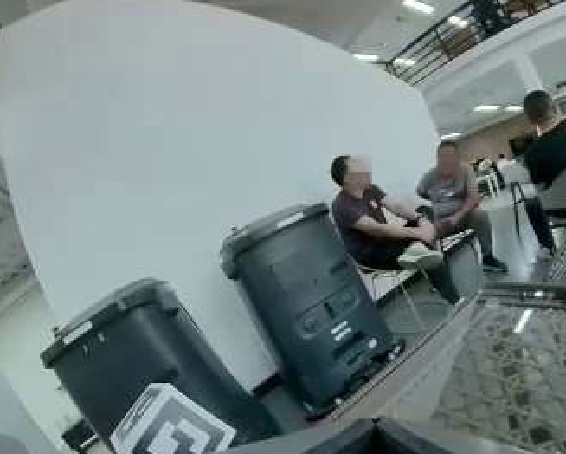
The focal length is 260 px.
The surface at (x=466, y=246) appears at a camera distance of 262.8 cm.
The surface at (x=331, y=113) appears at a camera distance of 230.5 cm.
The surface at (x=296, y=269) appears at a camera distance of 118.4 cm.
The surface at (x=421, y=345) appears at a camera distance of 38.4 cm.
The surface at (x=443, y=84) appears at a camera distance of 406.5 cm.
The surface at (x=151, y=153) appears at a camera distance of 176.8 cm.
